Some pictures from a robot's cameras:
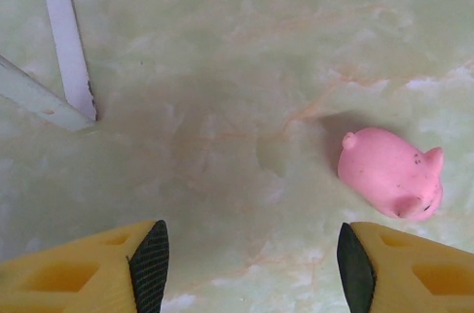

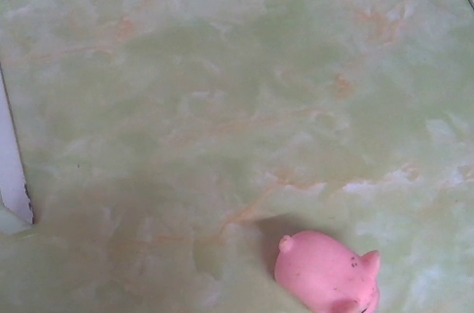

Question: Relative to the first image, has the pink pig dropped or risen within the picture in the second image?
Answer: Dropped.

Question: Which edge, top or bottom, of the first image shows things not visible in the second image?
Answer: Bottom.

